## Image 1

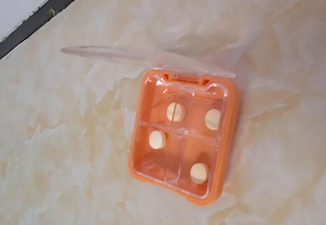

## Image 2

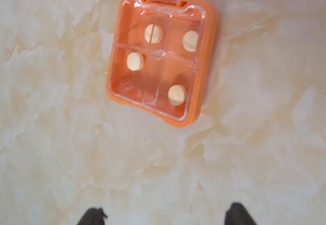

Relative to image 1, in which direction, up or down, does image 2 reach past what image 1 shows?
down
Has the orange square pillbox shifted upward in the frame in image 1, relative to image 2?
no
